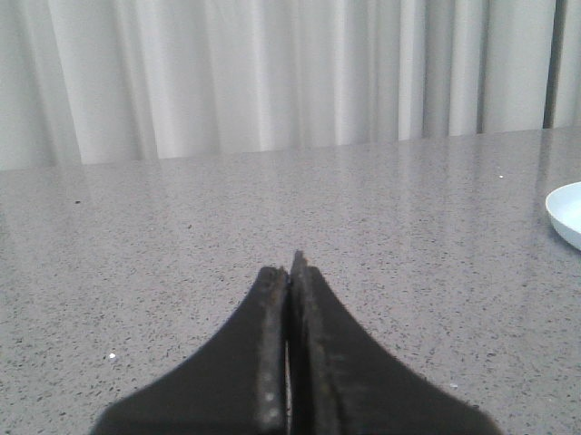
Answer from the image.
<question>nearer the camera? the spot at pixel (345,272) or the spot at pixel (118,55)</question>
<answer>The spot at pixel (345,272).</answer>
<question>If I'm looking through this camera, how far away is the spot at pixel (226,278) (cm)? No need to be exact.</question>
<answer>34 cm.</answer>
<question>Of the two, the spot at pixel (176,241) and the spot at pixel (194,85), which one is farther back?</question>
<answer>The spot at pixel (194,85).</answer>
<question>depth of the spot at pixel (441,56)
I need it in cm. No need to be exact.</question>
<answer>74 cm.</answer>
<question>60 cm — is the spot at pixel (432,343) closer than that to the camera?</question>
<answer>Yes.</answer>
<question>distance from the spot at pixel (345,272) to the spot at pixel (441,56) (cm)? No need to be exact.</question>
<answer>53 cm.</answer>
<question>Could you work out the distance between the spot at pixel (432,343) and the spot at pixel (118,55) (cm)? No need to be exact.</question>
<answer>66 cm.</answer>
